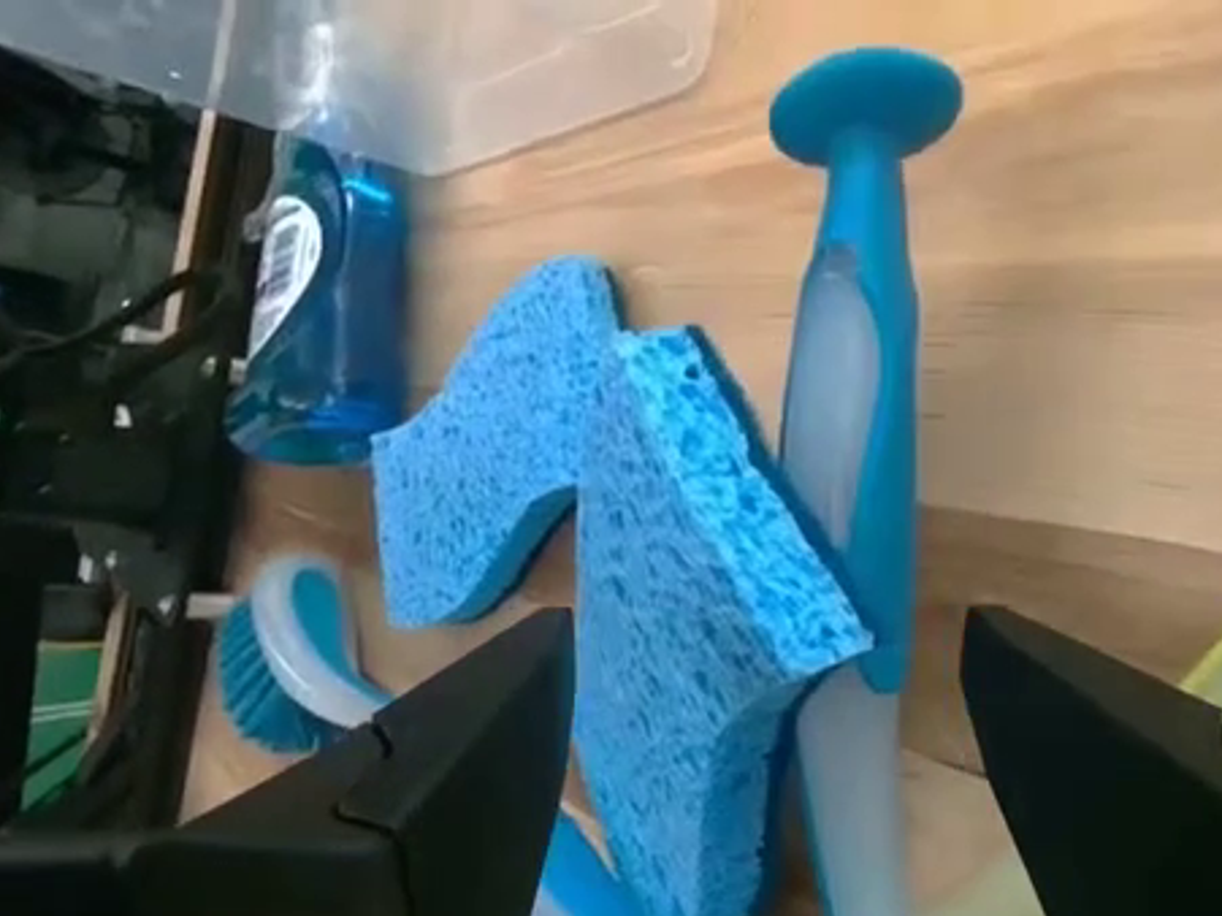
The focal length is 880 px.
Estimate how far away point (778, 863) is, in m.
0.169
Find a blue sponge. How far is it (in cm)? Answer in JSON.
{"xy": [480, 459], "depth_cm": 23.4}
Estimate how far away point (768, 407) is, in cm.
18.9
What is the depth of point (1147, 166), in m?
0.139
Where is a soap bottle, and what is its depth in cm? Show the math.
Pixel: (318, 397)
Endpoints: (254, 293), (401, 321)
Size in the image = sqrt((401 - 254)^2 + (321 - 293)^2) = 150 px
Real size: about 5.0 cm
Depth = focal length * real size / size in the image = 880 * 5.0 / 150 = 29.3 cm
